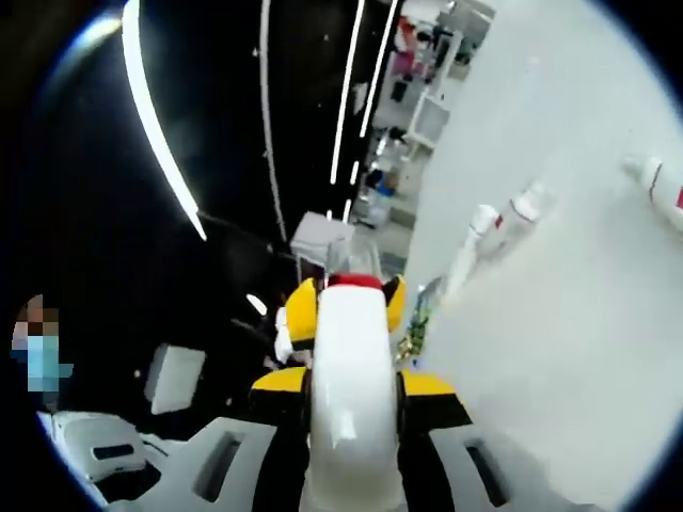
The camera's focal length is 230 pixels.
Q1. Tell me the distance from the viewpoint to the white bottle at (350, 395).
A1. ~3 in

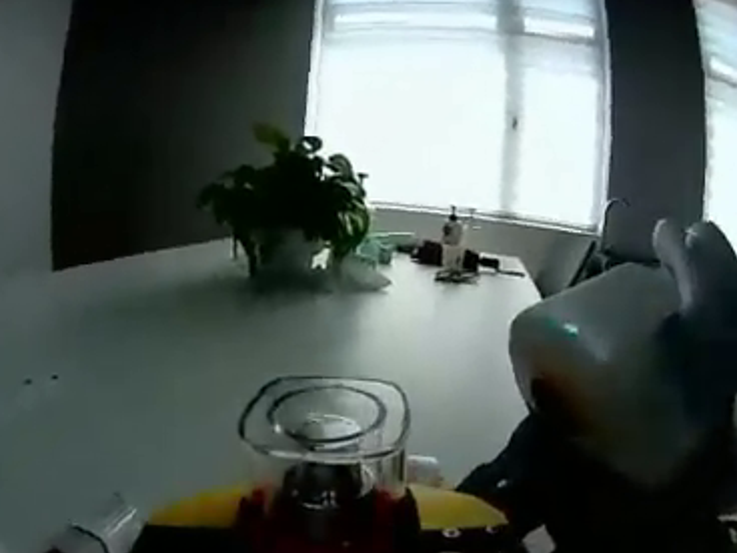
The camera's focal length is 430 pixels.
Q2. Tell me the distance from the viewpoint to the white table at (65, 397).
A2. ~14 in

